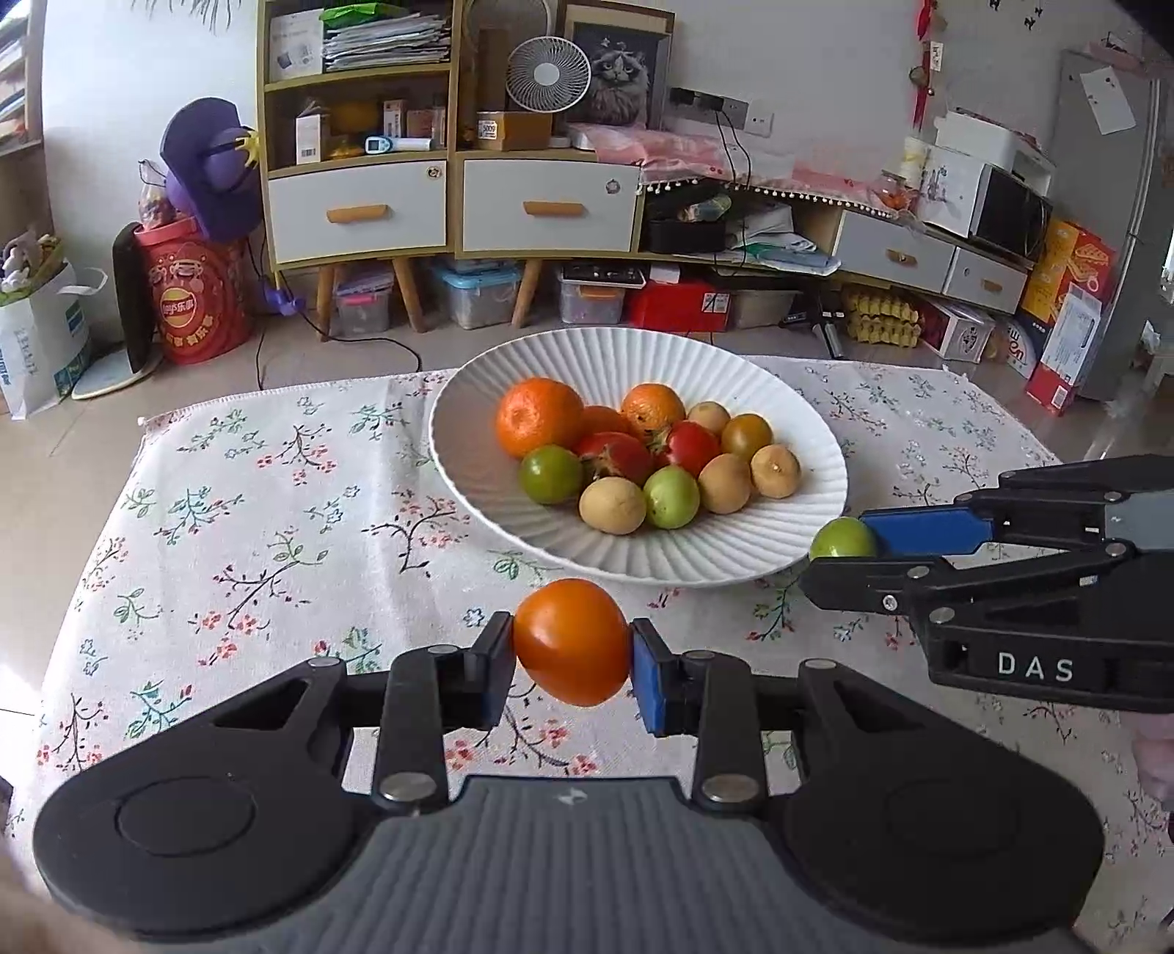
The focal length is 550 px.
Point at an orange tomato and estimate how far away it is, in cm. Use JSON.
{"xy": [571, 638], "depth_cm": 13.4}
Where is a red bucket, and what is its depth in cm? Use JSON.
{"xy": [194, 300], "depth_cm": 91.2}
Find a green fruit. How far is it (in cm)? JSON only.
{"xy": [844, 537], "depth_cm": 16.9}
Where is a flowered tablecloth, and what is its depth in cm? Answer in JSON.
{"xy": [257, 513], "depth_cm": 25.2}
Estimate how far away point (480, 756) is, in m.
0.174
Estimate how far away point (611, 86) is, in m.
1.004
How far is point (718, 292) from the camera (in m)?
1.167
